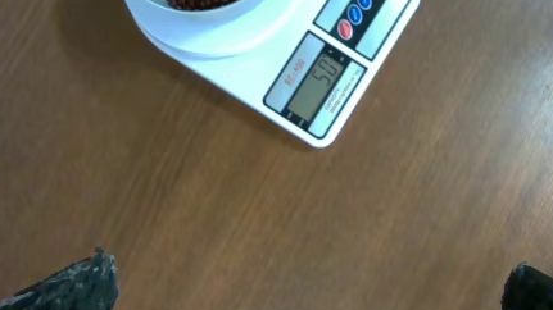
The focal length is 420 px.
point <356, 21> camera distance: 12.6 inches
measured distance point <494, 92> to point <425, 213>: 4.5 inches
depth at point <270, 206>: 13.2 inches
